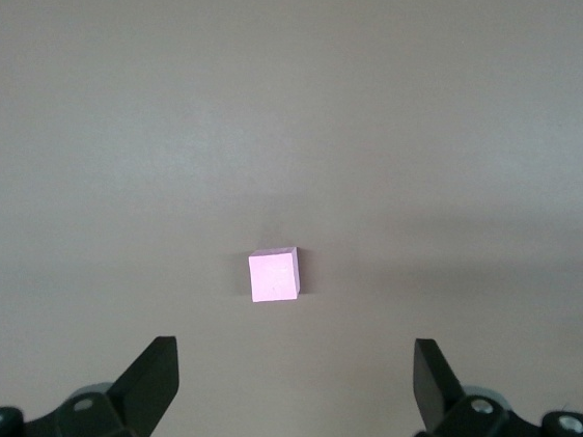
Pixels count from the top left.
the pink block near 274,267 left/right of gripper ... left
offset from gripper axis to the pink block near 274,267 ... 5.2cm left / 4.6cm down
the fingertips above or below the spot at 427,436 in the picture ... above
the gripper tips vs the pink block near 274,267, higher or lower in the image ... lower
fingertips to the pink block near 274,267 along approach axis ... 36.8cm
